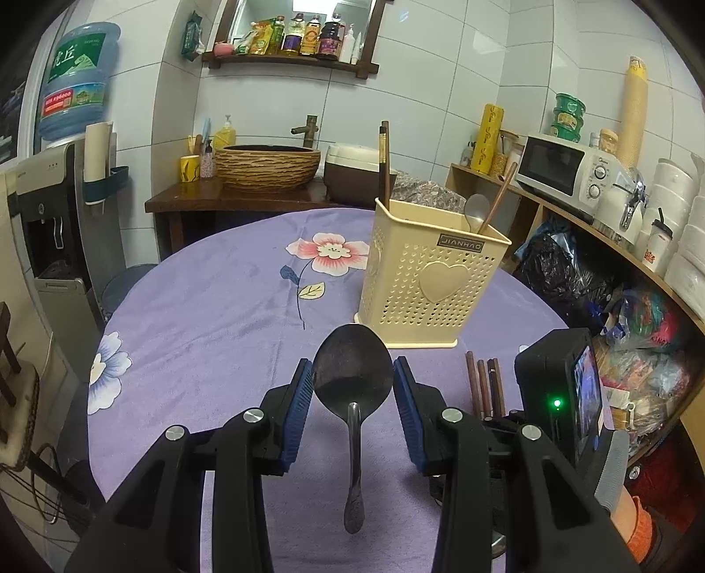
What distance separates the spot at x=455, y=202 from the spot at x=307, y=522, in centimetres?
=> 97
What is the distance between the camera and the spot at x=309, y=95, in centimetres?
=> 93
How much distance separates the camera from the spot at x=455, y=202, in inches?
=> 35
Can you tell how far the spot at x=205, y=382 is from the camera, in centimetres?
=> 22
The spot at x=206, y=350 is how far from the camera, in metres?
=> 0.25
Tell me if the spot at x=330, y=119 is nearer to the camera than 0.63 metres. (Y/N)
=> N.
